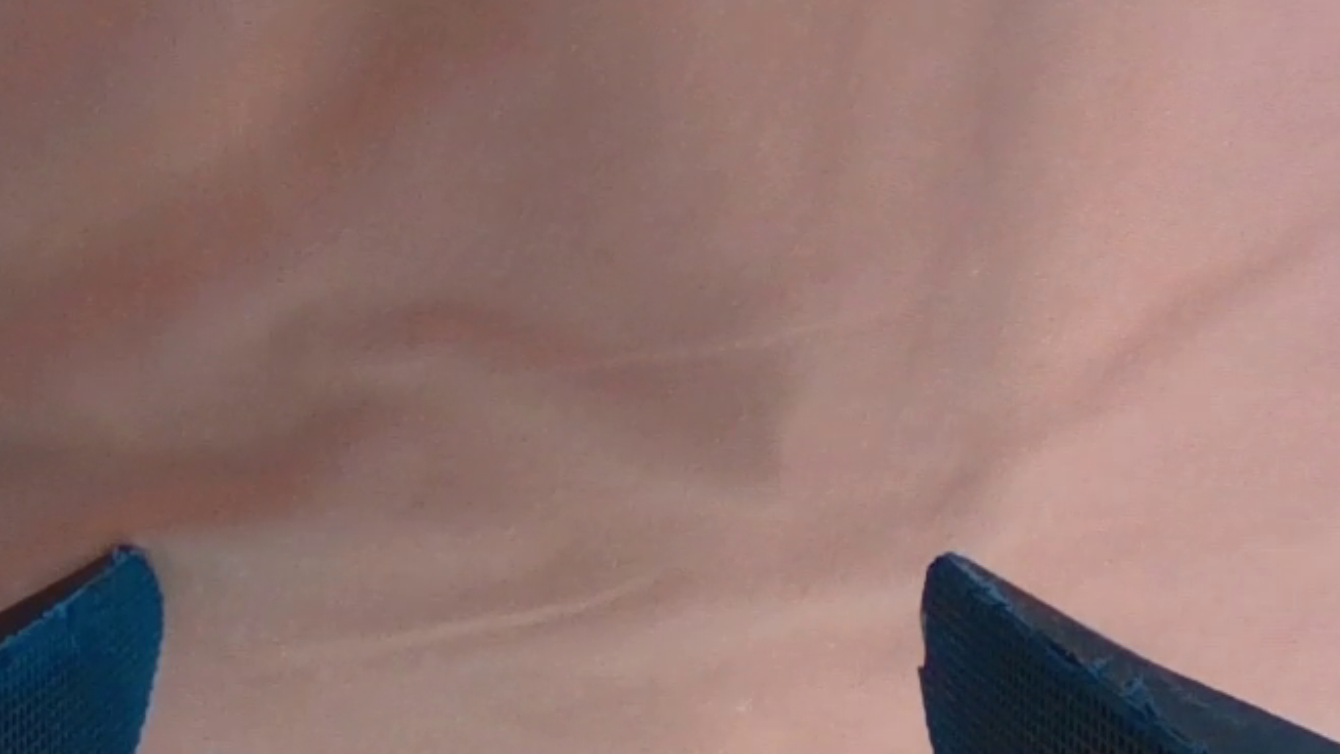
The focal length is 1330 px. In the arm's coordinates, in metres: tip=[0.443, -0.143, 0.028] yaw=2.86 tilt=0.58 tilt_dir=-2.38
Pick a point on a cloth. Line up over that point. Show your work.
Cloth: pixel (564, 154)
Going straight down, the gripper lands at: (495, 524)
Error right in the picture ≈ 0.008 m
Error up in the picture ≈ 0.045 m
Picture right, in the arm's axes = (cos(yaw), sin(yaw)) = (cos(2.86), sin(2.86)) = (-0.961, 0.278)
Picture up, in the arm's axes = (-sin(yaw), cos(yaw)) = (-0.278, -0.961)
Move = error right * picture right + error up * picture up = 0.008 * (-0.961, 0.278) + 0.045 * (-0.278, -0.961) = (-0.020, -0.041) m
Goal = tip + move = (0.443, -0.143) + (-0.020, -0.041) = (0.423, -0.184) m
Distance to move = sqrt((-0.020)^2 + (-0.041)^2) = 0.046 m
Already lined up (within 0.02 m)? 0.046 >= 0.02, so no
